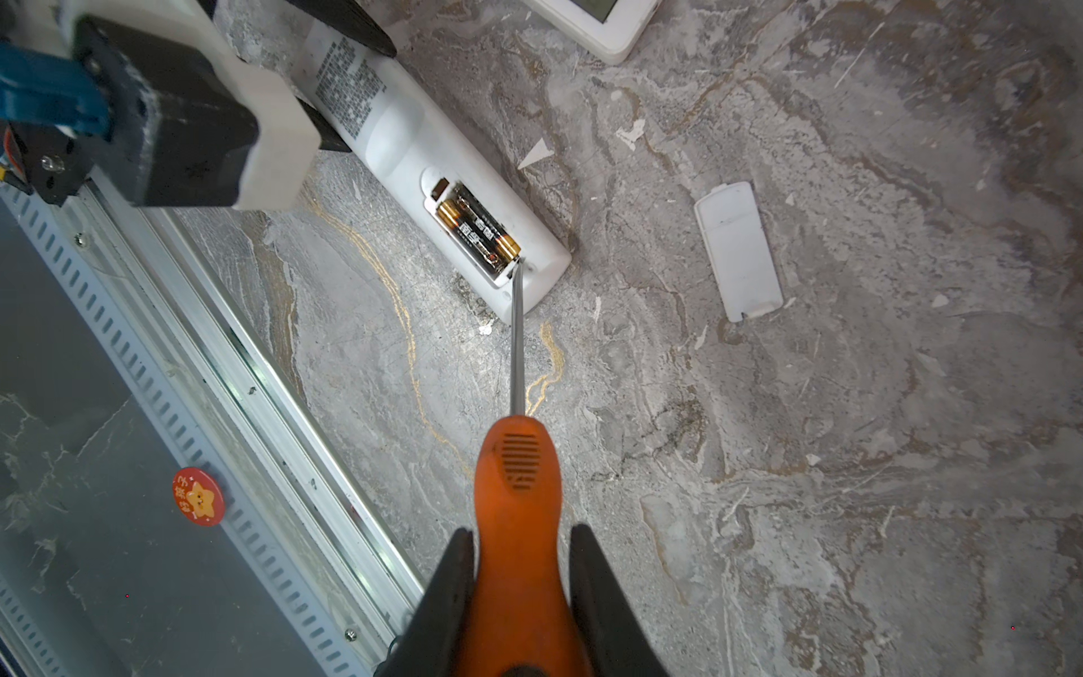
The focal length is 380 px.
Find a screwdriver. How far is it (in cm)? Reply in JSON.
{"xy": [515, 469], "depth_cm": 8.9}
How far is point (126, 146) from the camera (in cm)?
9.1
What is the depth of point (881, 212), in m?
0.168
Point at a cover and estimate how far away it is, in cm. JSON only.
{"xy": [739, 251], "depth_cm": 18.3}
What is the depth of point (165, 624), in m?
0.347
